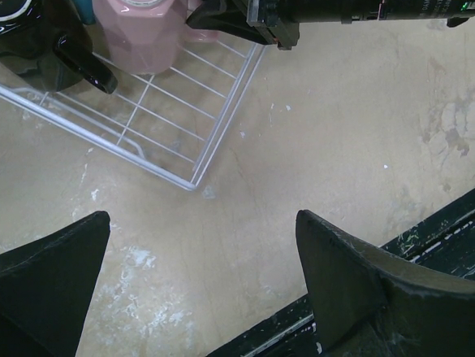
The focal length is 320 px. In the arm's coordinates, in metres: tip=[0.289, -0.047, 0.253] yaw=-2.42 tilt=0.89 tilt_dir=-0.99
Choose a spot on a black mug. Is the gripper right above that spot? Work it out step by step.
Black mug: pixel (14, 13)
Spot straight below the gripper: (175, 195)
Gap right in the picture ≈ -0.117 m
Gap up in the picture ≈ 0.128 m
Picture right, in the arm's axes = (cos(yaw), sin(yaw)) = (cos(-2.42), sin(-2.42)) = (-0.751, -0.661)
Picture up, in the arm's axes = (-sin(yaw), cos(yaw)) = (0.661, -0.751)
Move = gap right × picture right + gap up × picture up = -0.117 × (-0.751, -0.661) + 0.128 × (0.661, -0.751) = (0.172, -0.019) m
Target = tip + move = (0.289, -0.047) + (0.172, -0.019) = (0.461, -0.066) m
Distance to move = √(0.172² + (-0.019)²) = 0.173 m
Lined up (within 0.02 m)? 0.173 ≥ 0.02, so no
